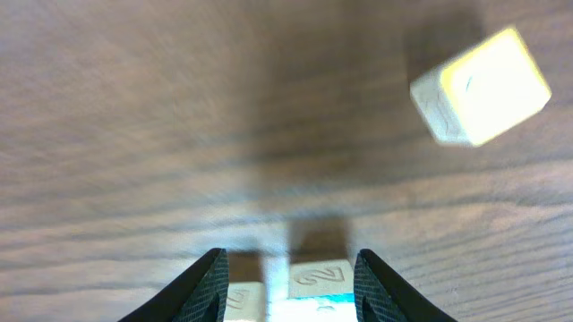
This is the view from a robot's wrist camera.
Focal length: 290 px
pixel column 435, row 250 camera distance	13.7cm
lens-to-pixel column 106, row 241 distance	14.3cm
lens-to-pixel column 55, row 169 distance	14.1cm
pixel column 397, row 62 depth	13.1cm
